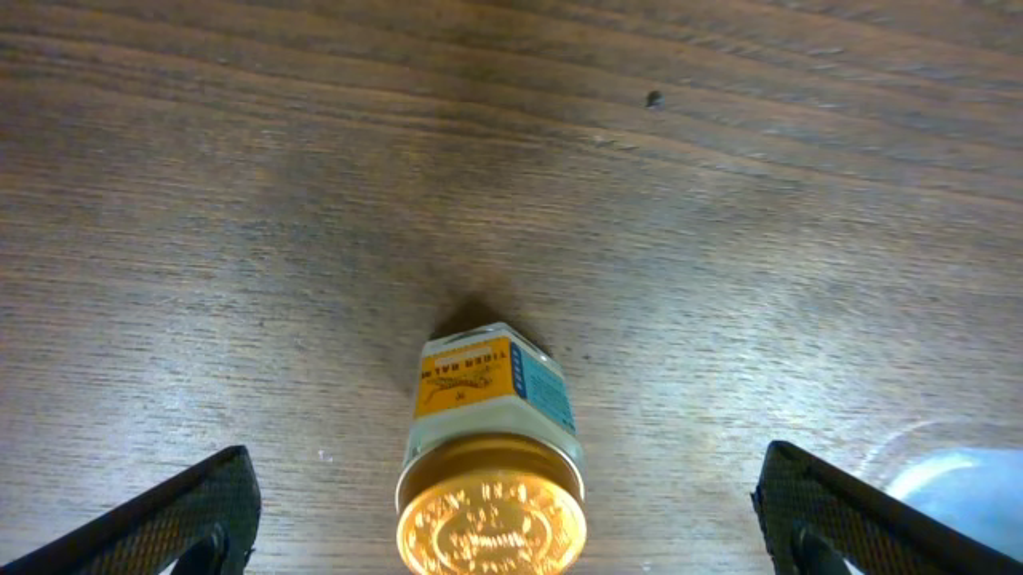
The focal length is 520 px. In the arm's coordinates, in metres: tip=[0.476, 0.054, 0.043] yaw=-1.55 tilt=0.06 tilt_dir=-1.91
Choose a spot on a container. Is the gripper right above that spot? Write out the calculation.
Container: at (491, 492)
Where the gripper would land: (506, 448)
Offset right in the picture ~ -0.003 m
Offset up in the picture ~ -0.006 m
Picture right, in the arm's axes = (cos(yaw), sin(yaw)) = (cos(-1.55), sin(-1.55)) = (0.021, -1.000)
Picture up, in the arm's axes = (-sin(yaw), cos(yaw)) = (1.000, 0.021)
Move = offset right * picture right + offset up * picture up = -0.003 * (0.021, -1.000) + (-0.006) * (1.000, 0.021) = (-0.006, 0.003) m
New position = tip + move = (0.476, 0.054) + (-0.006, 0.003) = (0.470, 0.057) m
Distance to move = sqrt((-0.006)**2 + 0.003**2) = 0.007 m
Lined up (within 0.02 m)? 0.007 < 0.02, so yes
